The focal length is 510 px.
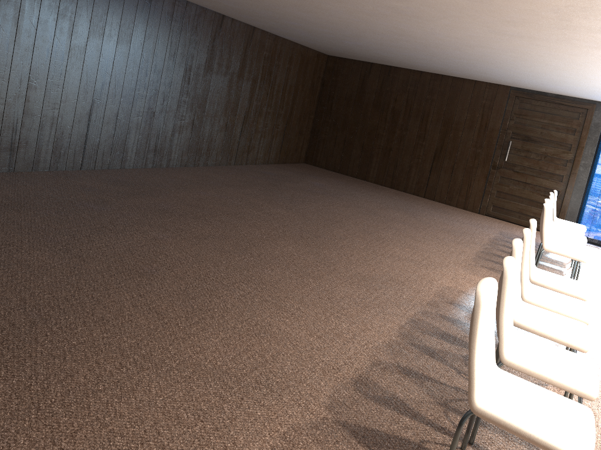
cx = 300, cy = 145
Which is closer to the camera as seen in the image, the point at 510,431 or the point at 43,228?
the point at 510,431

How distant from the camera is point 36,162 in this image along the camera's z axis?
232 inches

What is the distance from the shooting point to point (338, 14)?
5.75m

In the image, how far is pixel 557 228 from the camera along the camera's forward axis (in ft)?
23.2

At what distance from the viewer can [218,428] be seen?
2.28 m

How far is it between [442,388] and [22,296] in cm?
255

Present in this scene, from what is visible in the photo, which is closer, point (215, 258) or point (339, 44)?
point (215, 258)

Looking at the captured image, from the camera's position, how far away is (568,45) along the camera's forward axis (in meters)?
4.69

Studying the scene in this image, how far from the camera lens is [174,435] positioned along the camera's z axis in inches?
85.7

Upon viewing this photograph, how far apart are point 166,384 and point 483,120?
27.7 feet

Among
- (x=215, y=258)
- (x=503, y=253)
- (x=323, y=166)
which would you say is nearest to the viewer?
(x=215, y=258)

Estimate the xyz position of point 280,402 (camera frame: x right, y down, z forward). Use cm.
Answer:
(-10, 128, 256)

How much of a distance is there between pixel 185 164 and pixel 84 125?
6.67 ft

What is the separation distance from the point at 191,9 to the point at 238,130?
7.99 ft

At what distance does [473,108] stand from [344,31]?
3.95 m

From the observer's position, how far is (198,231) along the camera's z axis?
16.4 feet

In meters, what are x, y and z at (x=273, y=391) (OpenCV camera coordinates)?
(-0.14, 1.26, 2.64)

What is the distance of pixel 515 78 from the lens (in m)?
8.09

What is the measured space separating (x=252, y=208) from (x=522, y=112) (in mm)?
5724

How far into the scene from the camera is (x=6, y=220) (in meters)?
4.20

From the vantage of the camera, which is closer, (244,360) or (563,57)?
(244,360)

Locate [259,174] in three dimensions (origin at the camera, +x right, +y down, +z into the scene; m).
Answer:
(-0.71, 0.50, 8.90)

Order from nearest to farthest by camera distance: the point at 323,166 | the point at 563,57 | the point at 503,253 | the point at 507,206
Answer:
1. the point at 563,57
2. the point at 503,253
3. the point at 507,206
4. the point at 323,166
